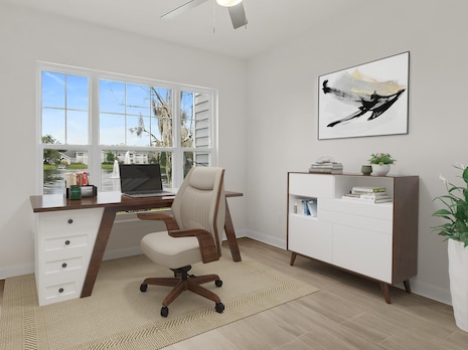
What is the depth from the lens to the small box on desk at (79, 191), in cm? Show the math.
Edges: (65, 192), (97, 192)
Actual size across the view ~ 30.9 cm
Apparent size = 97 - 65 = 32 px
Focal length ~ 300 px
Depth = focal length * actual size / apparent size = 300 * 30.9 / 32 = 289.7 cm
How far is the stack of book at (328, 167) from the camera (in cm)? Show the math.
Edges: (310, 166), (343, 168)
Actual size across the view ~ 35.5 cm
Apparent size = sqrt((343 - 310)**2 + (168 - 166)**2) = 33 px
Depth = focal length * actual size / apparent size = 300 * 35.5 / 33 = 322.7 cm
